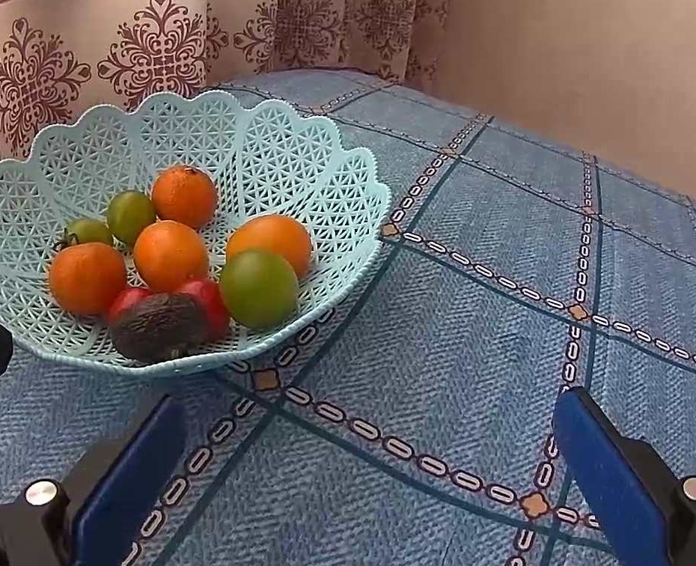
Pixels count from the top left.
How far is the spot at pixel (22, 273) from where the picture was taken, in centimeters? Around 18.9 cm.
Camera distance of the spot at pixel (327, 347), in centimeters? Its depth is about 21.7 cm.
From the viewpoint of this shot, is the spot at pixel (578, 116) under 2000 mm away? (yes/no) Yes
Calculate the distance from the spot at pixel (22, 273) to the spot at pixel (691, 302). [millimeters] Best guess: 422 mm.
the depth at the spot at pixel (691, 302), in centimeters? I'd estimate 26.9 cm.
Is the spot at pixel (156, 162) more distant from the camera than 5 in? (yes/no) Yes
